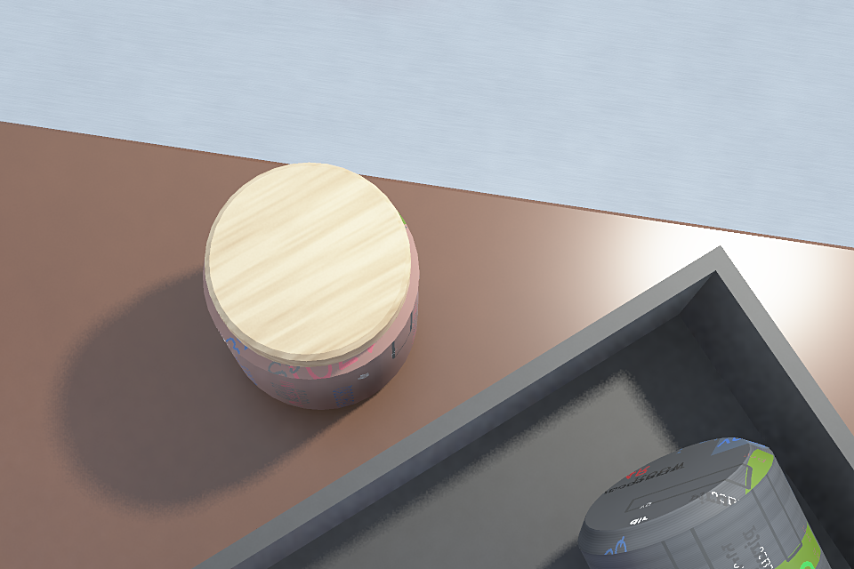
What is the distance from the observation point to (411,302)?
0.51m

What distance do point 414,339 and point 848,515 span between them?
0.605 feet

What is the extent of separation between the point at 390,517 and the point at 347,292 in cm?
11.7

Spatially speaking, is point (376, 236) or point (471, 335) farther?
point (471, 335)

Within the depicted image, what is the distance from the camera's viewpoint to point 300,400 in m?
0.55

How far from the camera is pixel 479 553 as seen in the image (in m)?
0.56

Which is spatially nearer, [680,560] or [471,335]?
[680,560]

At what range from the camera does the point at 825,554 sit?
55.7cm

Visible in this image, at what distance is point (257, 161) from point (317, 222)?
0.380ft

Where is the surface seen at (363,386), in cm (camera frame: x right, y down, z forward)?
(-2.5, 4.0, 53.9)

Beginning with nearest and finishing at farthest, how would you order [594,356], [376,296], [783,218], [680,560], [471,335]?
[680,560]
[376,296]
[594,356]
[471,335]
[783,218]

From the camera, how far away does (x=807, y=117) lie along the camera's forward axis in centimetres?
139.9

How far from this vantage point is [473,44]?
141.4 cm

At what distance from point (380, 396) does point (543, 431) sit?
69mm

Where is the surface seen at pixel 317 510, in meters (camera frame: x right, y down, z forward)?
(-0.039, 0.080, 0.488)

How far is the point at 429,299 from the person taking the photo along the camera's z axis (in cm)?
58.5

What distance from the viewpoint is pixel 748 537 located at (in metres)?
0.46
